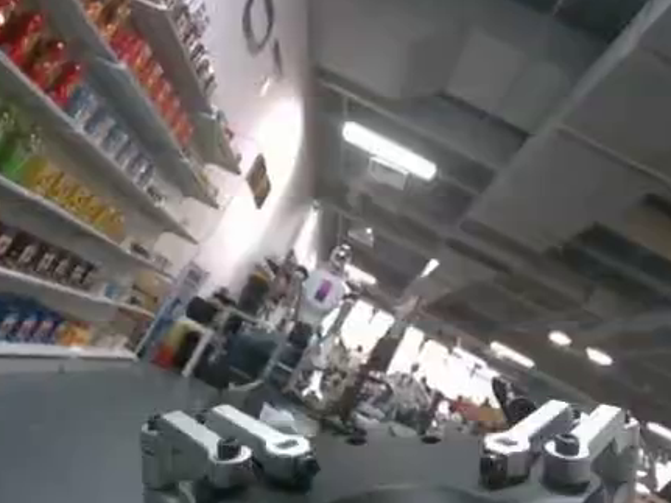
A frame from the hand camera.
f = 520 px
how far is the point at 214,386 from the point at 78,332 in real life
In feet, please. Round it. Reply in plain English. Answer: The distance separating the point at 78,332 and the point at 214,386 is roughly 9 feet.
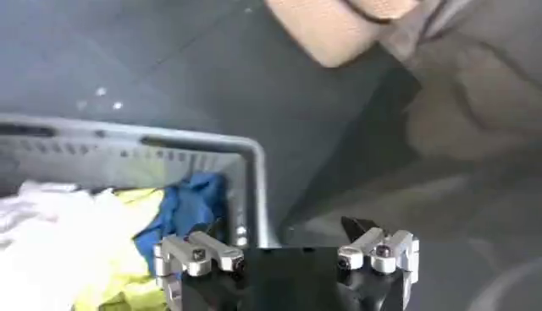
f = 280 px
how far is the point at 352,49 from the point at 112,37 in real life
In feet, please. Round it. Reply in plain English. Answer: The distance separating the point at 112,37 and the point at 352,49 is roughly 2 feet.
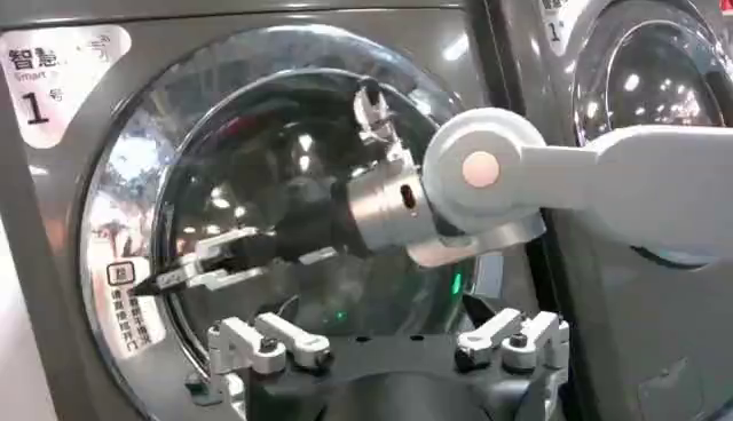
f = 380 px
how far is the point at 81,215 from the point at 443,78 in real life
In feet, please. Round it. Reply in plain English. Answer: The distance separating the point at 443,78 and the point at 81,215 is roughly 2 feet.
